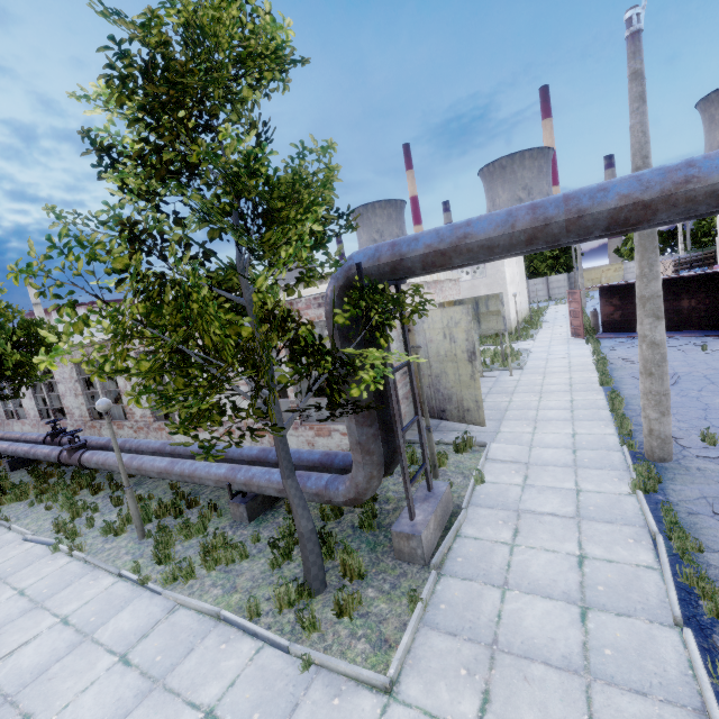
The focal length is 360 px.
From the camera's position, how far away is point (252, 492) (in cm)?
815

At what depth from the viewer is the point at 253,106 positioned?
5680 millimetres

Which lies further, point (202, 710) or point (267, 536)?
point (267, 536)

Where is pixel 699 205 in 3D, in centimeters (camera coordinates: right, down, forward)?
(347, -158, 367)

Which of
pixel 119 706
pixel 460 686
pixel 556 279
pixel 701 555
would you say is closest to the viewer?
pixel 460 686

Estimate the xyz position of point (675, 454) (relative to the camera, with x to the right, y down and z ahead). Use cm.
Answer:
(709, 213, 806)

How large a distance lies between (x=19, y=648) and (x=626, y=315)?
90.0 feet

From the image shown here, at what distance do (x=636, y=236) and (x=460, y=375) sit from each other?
5683 millimetres

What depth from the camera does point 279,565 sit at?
6684 mm

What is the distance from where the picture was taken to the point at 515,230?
4430 mm

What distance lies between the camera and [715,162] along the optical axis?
3.51m

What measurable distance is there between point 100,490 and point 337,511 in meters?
9.19

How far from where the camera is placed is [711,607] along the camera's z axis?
14.5 feet

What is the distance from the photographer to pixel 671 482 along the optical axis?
7.12 meters

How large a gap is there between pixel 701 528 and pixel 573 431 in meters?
4.31

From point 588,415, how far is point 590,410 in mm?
414

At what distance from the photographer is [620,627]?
177 inches

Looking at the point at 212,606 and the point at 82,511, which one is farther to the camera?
the point at 82,511

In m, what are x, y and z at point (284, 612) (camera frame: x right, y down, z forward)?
(-1.18, 3.99, 5.66)

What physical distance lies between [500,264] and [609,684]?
27743mm

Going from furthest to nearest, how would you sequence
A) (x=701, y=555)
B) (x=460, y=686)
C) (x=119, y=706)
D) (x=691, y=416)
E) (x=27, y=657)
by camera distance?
1. (x=691, y=416)
2. (x=27, y=657)
3. (x=701, y=555)
4. (x=119, y=706)
5. (x=460, y=686)

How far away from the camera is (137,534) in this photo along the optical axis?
8492 millimetres

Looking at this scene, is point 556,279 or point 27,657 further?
point 556,279
